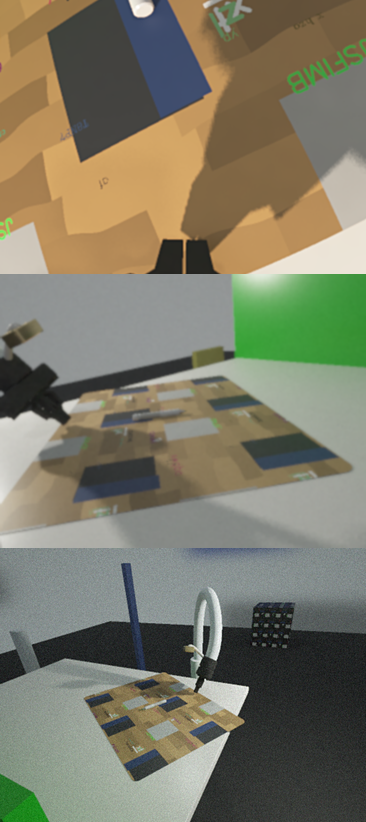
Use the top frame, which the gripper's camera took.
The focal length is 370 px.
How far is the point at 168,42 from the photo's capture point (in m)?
0.21

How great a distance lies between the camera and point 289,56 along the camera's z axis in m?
0.18

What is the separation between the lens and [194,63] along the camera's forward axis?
20.2 cm

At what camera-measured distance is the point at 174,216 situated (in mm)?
185

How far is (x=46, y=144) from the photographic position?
22.2 cm

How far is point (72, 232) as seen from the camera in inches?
7.95

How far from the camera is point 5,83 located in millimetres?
248

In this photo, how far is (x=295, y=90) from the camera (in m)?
0.18

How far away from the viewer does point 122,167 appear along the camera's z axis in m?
0.20
